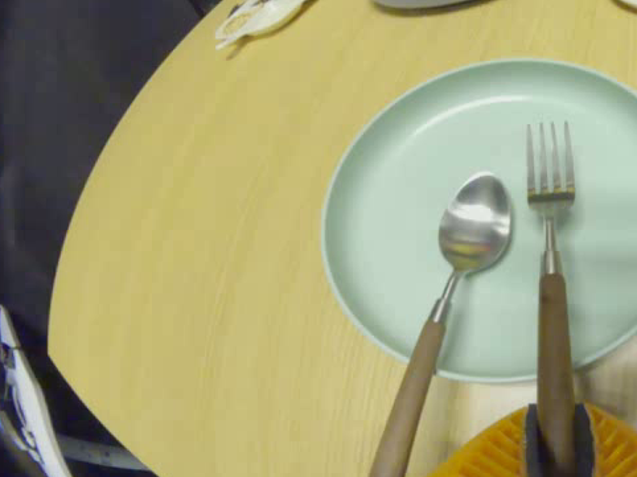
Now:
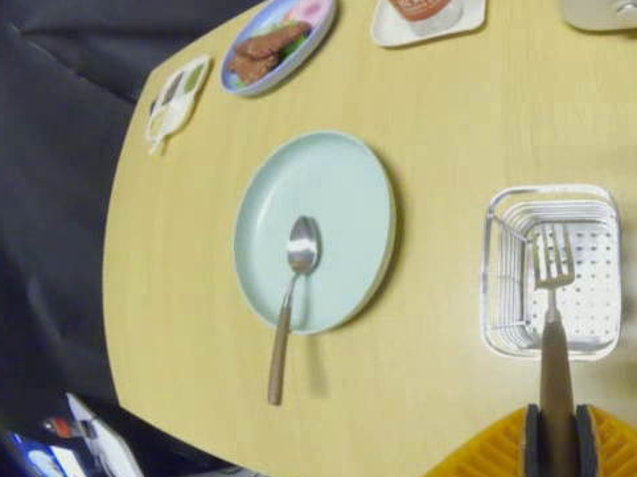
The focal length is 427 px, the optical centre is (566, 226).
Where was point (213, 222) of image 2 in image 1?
[279, 153]
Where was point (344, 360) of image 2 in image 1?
hidden
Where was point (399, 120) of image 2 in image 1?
out of view
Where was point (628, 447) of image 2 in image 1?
on the gripper
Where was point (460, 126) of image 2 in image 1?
out of view
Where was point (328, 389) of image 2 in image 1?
hidden
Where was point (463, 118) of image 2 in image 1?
out of view
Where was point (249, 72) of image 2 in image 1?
out of view
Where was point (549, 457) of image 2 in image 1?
on the gripper
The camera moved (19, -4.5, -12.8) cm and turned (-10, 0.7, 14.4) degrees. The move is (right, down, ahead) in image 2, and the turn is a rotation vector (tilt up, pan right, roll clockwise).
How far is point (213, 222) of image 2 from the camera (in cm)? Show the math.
Same point in image 1: (279, 153)
Lens distortion: too large to triangulate
Depth ~ 37.6 cm
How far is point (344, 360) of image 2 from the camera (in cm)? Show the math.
Same point in image 1: hidden, so can't triangulate
Depth ~ 31.9 cm
